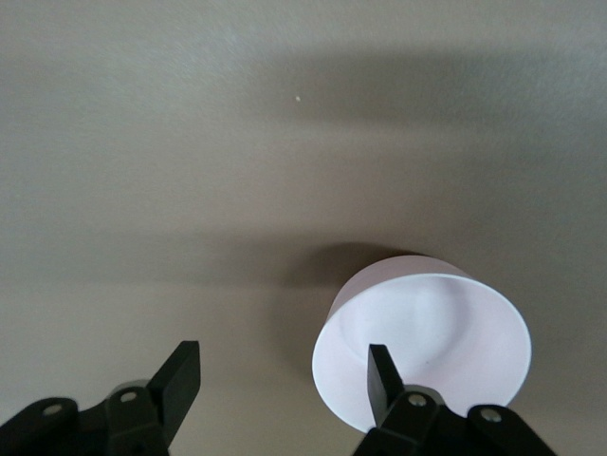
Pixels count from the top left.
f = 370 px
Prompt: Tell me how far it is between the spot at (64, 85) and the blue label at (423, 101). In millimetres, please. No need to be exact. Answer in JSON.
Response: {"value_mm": null}

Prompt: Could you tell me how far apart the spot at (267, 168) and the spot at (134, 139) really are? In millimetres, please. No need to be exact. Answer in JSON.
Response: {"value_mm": 79}

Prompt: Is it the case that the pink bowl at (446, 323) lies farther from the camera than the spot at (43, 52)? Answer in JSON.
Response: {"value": true}

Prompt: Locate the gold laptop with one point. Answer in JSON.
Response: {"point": null}

